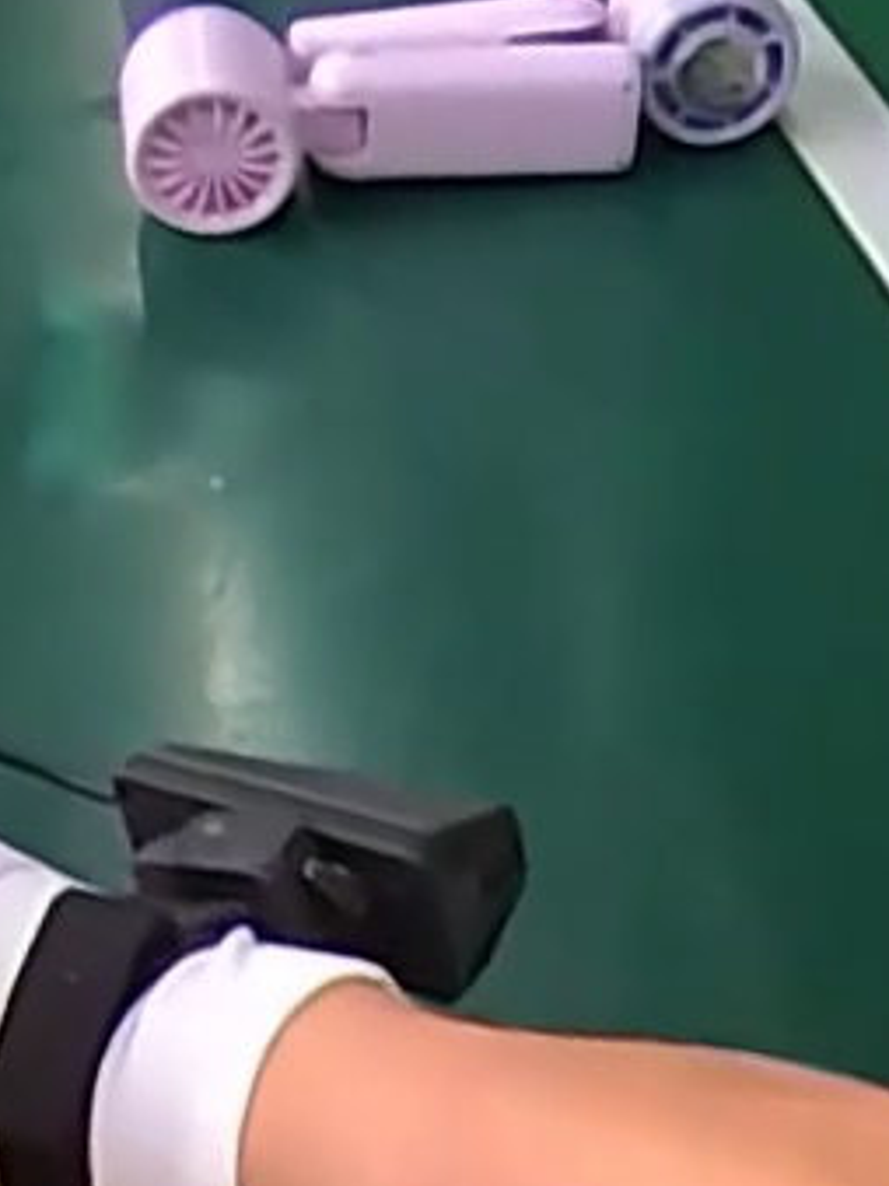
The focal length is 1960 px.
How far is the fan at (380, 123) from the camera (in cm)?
66.0
